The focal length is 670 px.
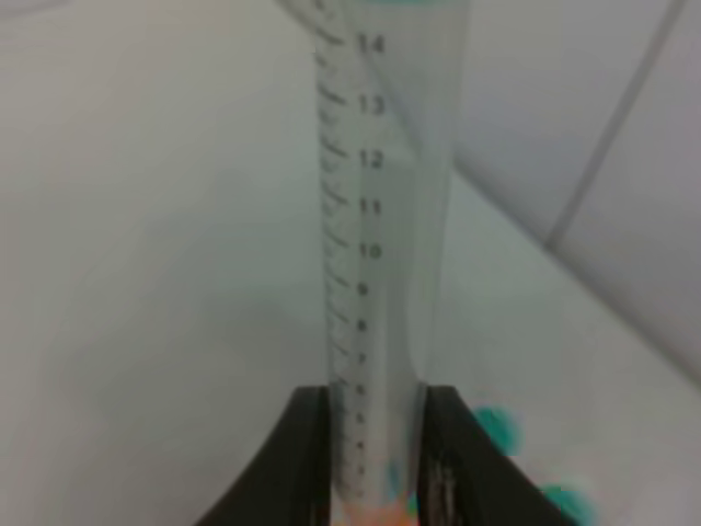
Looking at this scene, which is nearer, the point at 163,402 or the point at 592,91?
the point at 163,402

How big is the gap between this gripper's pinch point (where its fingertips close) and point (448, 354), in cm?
29.9

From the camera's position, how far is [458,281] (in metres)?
0.449

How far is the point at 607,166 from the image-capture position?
410mm

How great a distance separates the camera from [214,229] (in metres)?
0.445

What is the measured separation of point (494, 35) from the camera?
0.430 m

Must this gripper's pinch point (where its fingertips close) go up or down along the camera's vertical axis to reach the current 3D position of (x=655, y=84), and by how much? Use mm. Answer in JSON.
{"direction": "up", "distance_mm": 124}

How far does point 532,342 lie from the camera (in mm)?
429

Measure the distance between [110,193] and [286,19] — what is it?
0.822ft

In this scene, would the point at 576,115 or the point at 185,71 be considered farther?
the point at 185,71

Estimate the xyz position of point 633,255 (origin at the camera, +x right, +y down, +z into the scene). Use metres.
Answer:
(0.179, -0.005, 0.429)

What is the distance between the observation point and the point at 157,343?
389mm

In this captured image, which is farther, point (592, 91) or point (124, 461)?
point (592, 91)

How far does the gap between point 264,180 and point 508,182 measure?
0.585 ft

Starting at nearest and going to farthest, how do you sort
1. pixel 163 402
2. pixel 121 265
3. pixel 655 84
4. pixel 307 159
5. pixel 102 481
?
pixel 102 481 → pixel 163 402 → pixel 655 84 → pixel 121 265 → pixel 307 159

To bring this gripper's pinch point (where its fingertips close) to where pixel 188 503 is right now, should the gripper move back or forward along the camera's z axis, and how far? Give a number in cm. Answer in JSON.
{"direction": "forward", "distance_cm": 21.7}

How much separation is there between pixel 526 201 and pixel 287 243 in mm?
177

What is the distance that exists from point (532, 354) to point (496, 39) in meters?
0.202

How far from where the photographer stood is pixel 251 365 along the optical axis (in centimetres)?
38.9

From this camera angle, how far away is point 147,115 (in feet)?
1.639

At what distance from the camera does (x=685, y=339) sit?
0.428m

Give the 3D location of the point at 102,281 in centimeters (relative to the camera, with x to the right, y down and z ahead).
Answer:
(-15.2, 1.1, 40.8)

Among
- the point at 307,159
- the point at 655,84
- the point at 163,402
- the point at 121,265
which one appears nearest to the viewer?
the point at 163,402

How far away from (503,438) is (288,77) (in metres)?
0.335

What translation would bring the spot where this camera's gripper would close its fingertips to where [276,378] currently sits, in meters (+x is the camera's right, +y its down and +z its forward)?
(-0.047, 0.037, 0.266)

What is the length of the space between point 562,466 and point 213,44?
0.421 meters

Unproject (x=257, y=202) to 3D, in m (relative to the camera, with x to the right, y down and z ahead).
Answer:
(-0.066, -0.043, 0.466)
